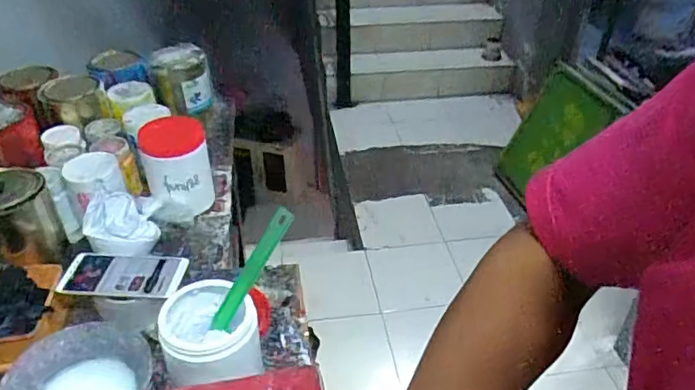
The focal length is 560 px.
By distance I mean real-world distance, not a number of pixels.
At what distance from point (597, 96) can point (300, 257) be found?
53.26 inches

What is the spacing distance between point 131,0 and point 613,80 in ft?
5.882

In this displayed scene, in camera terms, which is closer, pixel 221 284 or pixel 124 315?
pixel 221 284

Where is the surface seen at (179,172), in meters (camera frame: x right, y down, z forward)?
(-0.264, -0.036, 0.875)

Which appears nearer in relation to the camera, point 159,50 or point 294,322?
point 294,322

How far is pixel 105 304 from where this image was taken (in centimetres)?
72.1

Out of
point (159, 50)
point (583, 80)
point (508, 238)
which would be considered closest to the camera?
point (508, 238)

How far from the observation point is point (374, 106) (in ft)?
9.292

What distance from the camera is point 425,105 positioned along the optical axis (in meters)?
2.924

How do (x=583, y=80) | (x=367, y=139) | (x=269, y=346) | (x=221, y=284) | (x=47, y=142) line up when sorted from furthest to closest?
(x=367, y=139) > (x=583, y=80) > (x=47, y=142) > (x=269, y=346) > (x=221, y=284)

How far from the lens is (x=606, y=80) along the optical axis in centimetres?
214.1

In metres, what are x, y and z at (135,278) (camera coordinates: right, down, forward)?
(-0.280, 0.110, 0.734)

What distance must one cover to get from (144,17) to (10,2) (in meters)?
0.260

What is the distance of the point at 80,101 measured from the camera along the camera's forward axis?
997mm

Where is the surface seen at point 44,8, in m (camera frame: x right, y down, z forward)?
(-0.574, -0.353, 1.058)

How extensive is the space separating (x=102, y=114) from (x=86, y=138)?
0.085 metres

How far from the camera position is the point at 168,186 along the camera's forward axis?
34.78 inches

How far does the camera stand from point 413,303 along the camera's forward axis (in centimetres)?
182.9

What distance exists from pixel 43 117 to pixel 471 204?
61.90 inches

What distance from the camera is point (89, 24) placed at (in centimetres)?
108.3

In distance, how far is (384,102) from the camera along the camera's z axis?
2788 mm

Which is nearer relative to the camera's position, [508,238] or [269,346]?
[508,238]

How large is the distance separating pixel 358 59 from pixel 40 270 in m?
1.980
